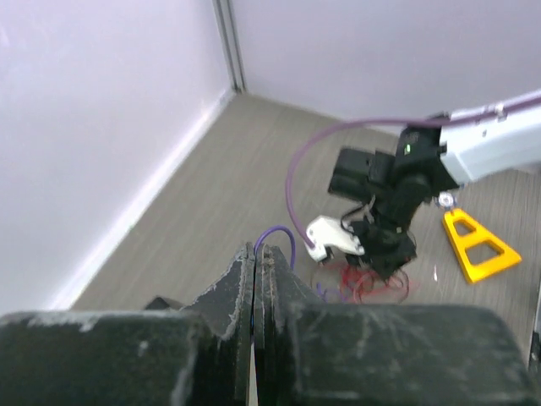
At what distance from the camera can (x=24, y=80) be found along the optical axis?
485 mm

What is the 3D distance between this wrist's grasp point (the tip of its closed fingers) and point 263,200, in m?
0.585

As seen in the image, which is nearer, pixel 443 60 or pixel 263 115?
pixel 443 60

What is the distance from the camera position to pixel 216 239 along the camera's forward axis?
69.4 cm

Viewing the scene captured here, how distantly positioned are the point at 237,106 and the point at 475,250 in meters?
0.602

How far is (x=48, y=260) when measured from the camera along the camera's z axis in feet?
2.003

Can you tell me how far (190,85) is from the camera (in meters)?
0.802

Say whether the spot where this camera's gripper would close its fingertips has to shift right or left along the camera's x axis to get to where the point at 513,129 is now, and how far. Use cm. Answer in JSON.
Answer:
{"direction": "right", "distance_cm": 22.1}

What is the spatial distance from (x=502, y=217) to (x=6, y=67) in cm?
81.1

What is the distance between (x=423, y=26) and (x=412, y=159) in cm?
38.3

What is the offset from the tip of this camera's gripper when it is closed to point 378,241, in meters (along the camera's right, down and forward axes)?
(0.148, 0.033, 0.338)

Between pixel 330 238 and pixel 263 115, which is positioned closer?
pixel 330 238

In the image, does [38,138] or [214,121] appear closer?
[38,138]

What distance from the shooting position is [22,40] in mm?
465

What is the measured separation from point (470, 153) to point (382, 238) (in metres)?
0.164

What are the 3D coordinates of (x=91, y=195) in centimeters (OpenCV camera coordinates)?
(-32.1, -1.3, 65.0)

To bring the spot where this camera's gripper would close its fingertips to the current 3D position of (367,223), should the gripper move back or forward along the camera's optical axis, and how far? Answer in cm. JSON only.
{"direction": "forward", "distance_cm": 34.5}

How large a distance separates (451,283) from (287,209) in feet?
1.028

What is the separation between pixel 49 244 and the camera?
603 mm

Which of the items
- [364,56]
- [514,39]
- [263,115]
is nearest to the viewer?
[514,39]

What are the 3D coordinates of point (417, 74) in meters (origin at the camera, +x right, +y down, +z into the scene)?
(0.288, -0.254, 0.718)

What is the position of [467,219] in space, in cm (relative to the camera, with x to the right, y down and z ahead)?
(35.0, 2.9, 65.1)

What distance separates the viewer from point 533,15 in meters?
0.560

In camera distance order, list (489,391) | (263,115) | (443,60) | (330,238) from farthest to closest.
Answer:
1. (263,115)
2. (443,60)
3. (330,238)
4. (489,391)

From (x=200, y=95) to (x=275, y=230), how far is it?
381mm

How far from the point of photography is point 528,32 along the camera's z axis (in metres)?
0.580

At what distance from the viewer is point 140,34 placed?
63.3 centimetres
